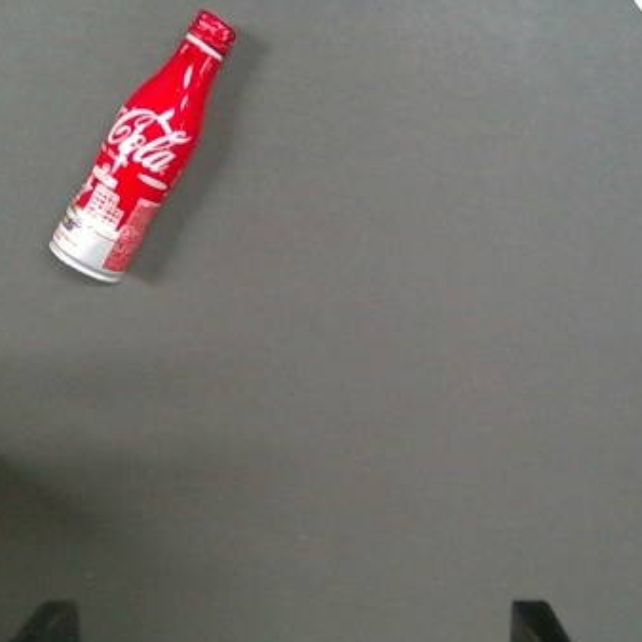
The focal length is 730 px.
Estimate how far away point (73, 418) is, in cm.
57.0
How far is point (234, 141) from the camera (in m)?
0.517
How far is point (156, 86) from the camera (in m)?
0.463
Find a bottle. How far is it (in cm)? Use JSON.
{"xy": [145, 152], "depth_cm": 46.7}
